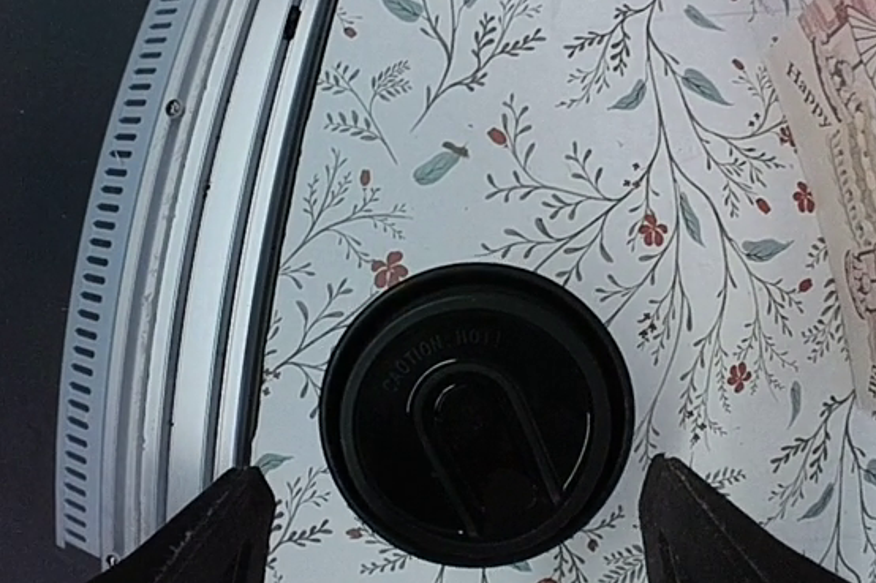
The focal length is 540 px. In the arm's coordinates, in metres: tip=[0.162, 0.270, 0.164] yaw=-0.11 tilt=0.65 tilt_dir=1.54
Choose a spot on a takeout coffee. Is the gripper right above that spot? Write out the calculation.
Takeout coffee: pixel (478, 411)
Where the gripper would land: (460, 456)
Error right in the image ≈ 0.004 m
Error up in the image ≈ 0.011 m
Image right, in the arm's axes = (cos(yaw), sin(yaw)) = (cos(-0.11), sin(-0.11)) = (0.994, -0.110)
Image up, in the arm's axes = (-sin(yaw), cos(yaw)) = (0.110, 0.994)
Move = error right × image right + error up × image up = 0.004 × (0.994, -0.110) + 0.011 × (0.110, 0.994) = (0.005, 0.010) m
New position = tip + move = (0.162, 0.270) + (0.005, 0.010) = (0.167, 0.280) m
Distance to move = √(0.005² + 0.010²) = 0.011 m
Lined up (within 0.02 m)? 0.011 < 0.02, so yes
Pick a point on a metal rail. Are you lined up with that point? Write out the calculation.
Metal rail: pixel (207, 242)
Where the gripper would land: (460, 456)
Error right in the image ≈ -0.140 m
Error up in the image ≈ 0.079 m
Image right, in the arm's axes = (cos(yaw), sin(yaw)) = (cos(-0.11), sin(-0.11)) = (0.994, -0.110)
Image up, in the arm's axes = (-sin(yaw), cos(yaw)) = (0.110, 0.994)
Move = error right × image right + error up × image up = -0.140 × (0.994, -0.110) + 0.079 × (0.110, 0.994) = (-0.130, 0.094) m
New position = tip + move = (0.162, 0.270) + (-0.130, 0.094) = (0.032, 0.364) m
Distance to move = √((-0.130)² + 0.094²) = 0.160 m
Lined up (within 0.02 m)? 0.160 ≥ 0.02, so no
